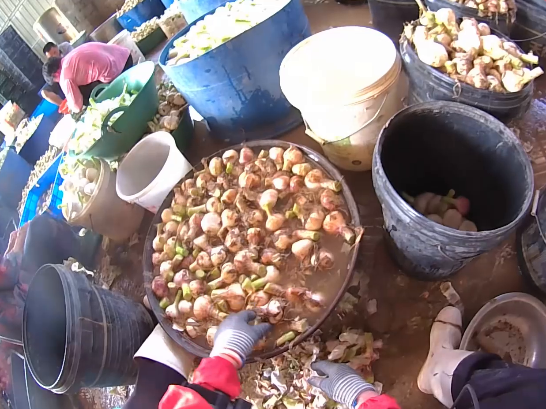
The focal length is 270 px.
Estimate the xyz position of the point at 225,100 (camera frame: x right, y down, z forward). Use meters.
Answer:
(-0.162, -0.343, 0.854)

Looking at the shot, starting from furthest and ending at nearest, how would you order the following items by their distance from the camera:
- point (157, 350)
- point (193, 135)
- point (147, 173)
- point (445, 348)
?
1. point (193, 135)
2. point (147, 173)
3. point (157, 350)
4. point (445, 348)

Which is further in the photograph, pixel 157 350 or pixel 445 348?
pixel 157 350

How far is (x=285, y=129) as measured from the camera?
988mm

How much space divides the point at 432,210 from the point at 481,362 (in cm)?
43.7

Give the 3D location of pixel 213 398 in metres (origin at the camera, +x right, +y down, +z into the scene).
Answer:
(-0.097, 0.294, 0.333)

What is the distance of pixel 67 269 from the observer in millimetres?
580

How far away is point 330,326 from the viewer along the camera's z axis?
674 mm

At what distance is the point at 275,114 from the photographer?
92.7cm

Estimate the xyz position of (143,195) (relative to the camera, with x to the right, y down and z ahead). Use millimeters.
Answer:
(-413, -30, 801)

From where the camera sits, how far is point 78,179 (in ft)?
2.95

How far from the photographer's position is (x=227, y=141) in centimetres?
110.3

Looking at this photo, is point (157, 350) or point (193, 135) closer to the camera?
point (157, 350)

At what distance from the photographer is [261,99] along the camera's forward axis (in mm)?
851

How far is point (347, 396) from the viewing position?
0.37 meters

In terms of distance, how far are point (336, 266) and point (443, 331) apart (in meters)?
0.34

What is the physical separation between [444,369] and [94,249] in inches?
55.69

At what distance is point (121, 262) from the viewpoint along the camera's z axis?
1054mm

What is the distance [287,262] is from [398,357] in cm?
39.4

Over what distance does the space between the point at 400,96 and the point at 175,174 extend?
716mm

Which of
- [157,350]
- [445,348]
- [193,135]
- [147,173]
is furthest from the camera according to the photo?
[193,135]

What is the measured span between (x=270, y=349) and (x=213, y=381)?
22.0 cm

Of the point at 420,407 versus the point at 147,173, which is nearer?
the point at 420,407
